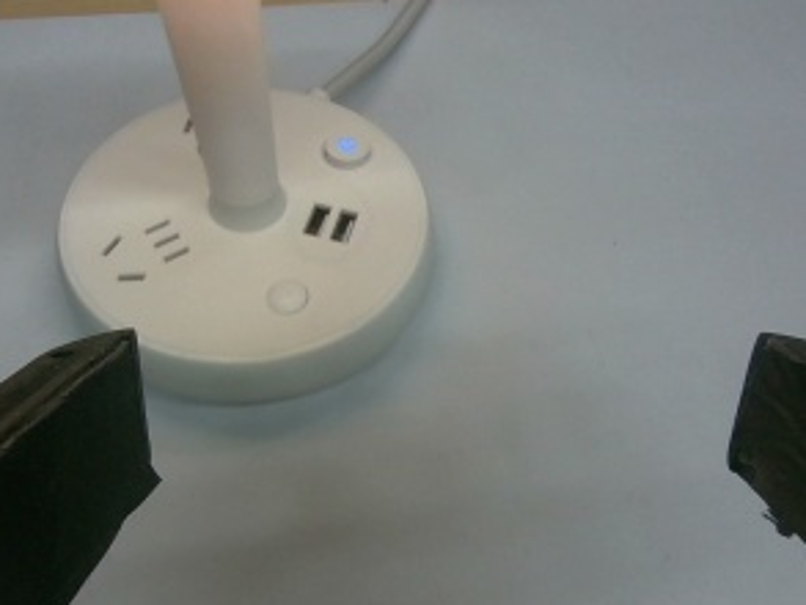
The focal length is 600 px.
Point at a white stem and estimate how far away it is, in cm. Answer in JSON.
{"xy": [254, 196], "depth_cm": 17.7}
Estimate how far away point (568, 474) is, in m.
0.18
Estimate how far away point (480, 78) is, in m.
0.28
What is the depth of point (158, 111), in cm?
21.1
